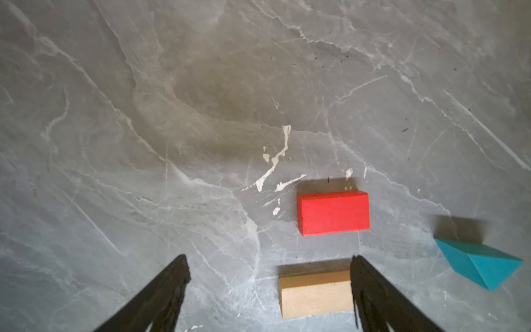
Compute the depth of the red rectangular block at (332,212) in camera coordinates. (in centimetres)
16 cm
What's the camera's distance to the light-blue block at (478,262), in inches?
6 in
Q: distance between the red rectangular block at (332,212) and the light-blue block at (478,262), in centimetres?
12 cm
